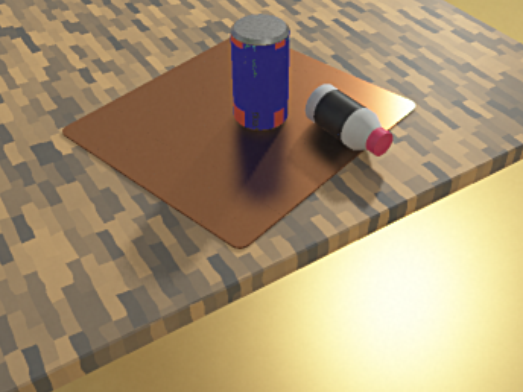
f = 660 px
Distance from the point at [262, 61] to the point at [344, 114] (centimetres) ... 10.9
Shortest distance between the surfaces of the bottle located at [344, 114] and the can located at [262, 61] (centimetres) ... 2.3
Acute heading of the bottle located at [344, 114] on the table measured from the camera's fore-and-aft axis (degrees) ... 38
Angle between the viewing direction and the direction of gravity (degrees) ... 47
